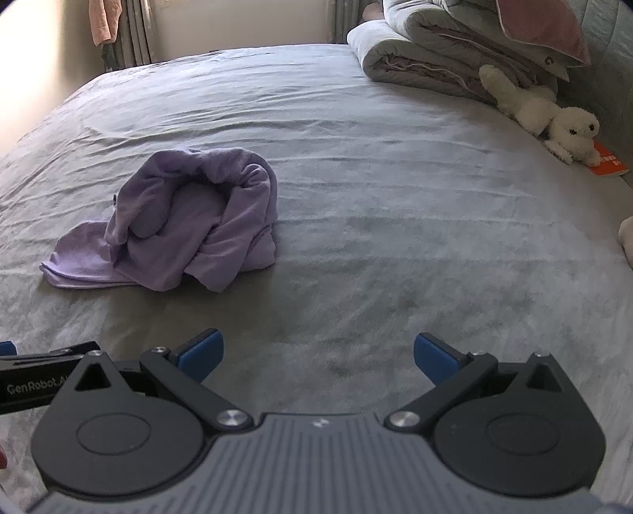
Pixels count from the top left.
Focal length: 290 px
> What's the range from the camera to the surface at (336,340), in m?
That's 0.185 meters.
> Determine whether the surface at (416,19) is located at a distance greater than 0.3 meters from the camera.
Yes
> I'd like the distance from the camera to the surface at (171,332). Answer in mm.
It's about 183 millimeters away.
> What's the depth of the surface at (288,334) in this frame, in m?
The surface at (288,334) sits about 0.187 meters away.
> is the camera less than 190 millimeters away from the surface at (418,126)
No
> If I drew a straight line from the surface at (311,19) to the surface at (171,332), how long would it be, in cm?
Estimated: 233.1 centimeters.
